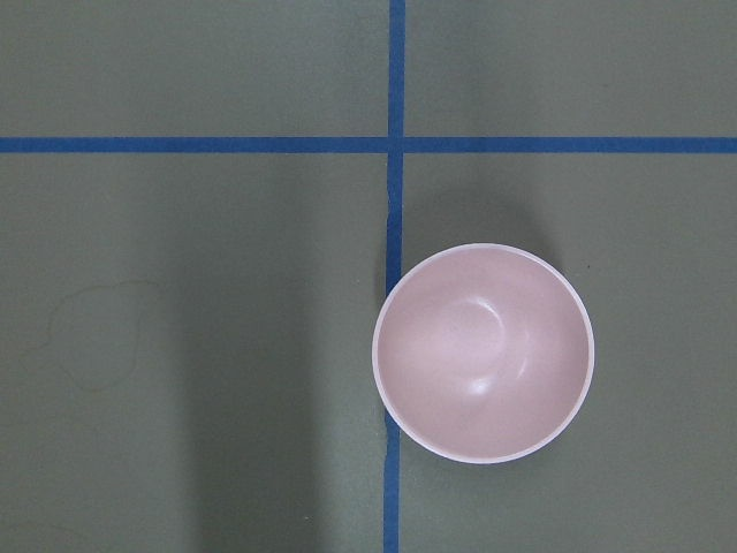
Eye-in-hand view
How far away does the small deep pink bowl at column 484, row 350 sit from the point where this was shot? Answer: 34.6 centimeters
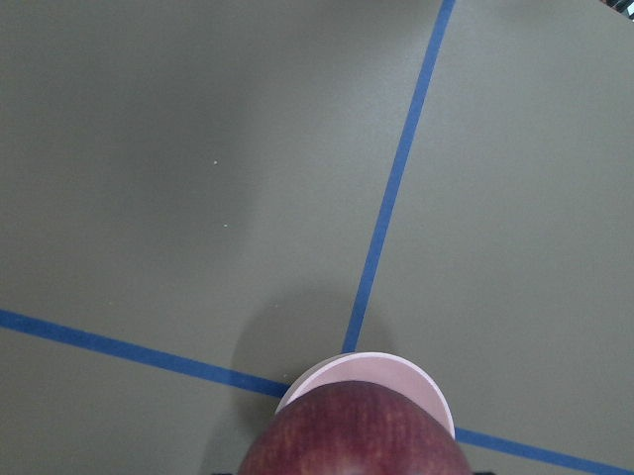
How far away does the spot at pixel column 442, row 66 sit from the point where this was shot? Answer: 36.8 centimeters
